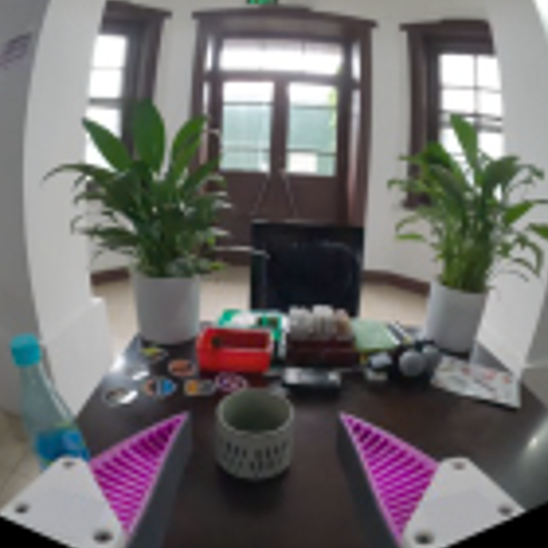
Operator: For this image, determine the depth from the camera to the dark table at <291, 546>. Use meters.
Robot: 0.282 meters
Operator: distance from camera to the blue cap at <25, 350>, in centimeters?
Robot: 25.5 centimeters
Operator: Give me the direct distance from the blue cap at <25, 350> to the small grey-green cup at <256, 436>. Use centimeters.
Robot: 26.2 centimeters
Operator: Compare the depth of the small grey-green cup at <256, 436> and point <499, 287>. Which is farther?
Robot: point <499, 287>
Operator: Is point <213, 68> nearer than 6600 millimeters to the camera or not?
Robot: yes
